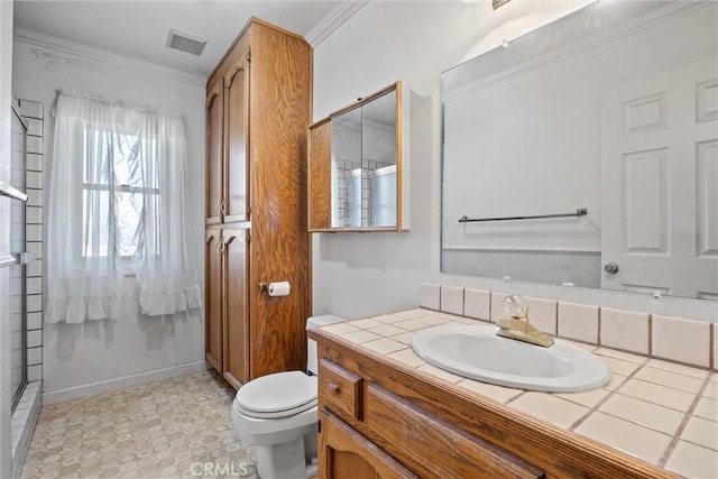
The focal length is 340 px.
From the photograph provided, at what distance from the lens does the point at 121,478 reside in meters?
1.57

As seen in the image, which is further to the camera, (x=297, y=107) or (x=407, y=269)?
(x=297, y=107)

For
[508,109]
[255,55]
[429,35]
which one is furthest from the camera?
[255,55]

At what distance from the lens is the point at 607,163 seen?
36.9 inches

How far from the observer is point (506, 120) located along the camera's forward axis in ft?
3.90

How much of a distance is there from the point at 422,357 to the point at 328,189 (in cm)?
126

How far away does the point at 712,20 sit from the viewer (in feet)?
2.57

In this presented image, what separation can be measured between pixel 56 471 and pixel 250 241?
141 cm

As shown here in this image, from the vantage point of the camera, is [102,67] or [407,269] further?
[102,67]

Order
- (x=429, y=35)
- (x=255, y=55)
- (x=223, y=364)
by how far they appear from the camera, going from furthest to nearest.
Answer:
(x=223, y=364)
(x=255, y=55)
(x=429, y=35)

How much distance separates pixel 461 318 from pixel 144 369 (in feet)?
8.24

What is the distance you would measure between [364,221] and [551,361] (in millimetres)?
1023

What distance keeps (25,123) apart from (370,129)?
7.26 feet

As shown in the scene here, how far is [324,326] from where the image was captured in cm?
112

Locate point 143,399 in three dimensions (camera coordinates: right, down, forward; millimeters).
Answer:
(-1478, 1098, 2314)

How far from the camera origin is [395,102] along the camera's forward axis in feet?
4.92

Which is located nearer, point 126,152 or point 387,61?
point 387,61

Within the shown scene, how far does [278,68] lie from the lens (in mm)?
2107

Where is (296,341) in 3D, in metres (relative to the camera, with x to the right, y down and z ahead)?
(-0.40, 0.65, 2.17)

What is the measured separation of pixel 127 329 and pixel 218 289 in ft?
2.41

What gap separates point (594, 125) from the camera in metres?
0.97

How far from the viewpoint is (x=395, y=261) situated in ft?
5.27

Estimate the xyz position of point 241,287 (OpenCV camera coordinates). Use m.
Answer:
(-0.73, 0.30, 2.10)
